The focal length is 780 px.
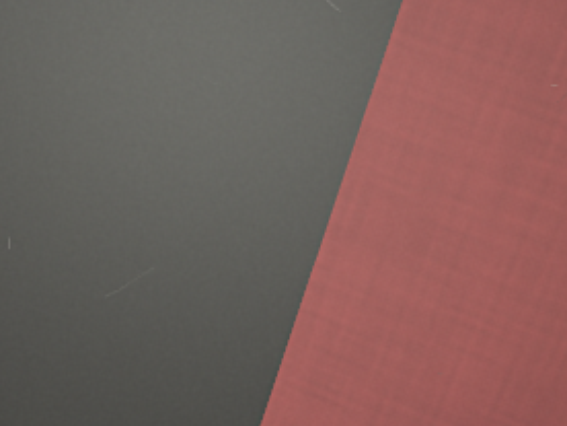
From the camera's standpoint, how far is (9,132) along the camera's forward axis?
319 mm

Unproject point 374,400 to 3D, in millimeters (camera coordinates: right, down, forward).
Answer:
(34, 70, 283)

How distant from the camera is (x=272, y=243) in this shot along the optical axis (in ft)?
0.953

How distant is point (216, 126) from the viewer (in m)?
0.291

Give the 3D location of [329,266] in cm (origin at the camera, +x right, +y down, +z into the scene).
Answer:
(1.7, 2.0, 28.2)

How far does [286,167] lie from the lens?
28.5 centimetres

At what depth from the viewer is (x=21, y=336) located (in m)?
0.332

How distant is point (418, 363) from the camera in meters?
0.276

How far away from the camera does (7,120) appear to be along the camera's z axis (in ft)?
1.046

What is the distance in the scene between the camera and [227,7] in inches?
11.17

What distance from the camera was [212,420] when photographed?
309mm
